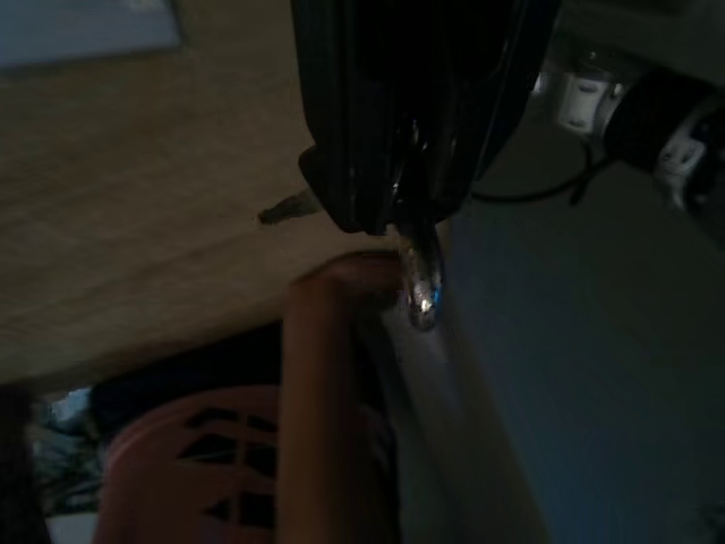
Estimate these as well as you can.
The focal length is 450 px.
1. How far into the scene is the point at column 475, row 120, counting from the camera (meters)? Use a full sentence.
The camera is separated from the point at column 475, row 120 by 0.069 m.
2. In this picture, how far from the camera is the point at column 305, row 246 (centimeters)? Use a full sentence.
The point at column 305, row 246 sits 33.2 cm from the camera.
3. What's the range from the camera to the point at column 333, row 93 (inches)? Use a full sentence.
Looking through the camera, the point at column 333, row 93 is about 2.5 in away.
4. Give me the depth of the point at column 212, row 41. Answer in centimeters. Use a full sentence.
Relative to the camera, the point at column 212, row 41 sits at a depth of 18.4 cm.
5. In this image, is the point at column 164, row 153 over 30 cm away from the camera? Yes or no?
No.
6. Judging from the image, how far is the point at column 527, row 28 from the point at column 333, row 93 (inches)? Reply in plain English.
Straight-line distance, the point at column 527, row 28 to the point at column 333, row 93: 1.1 in.
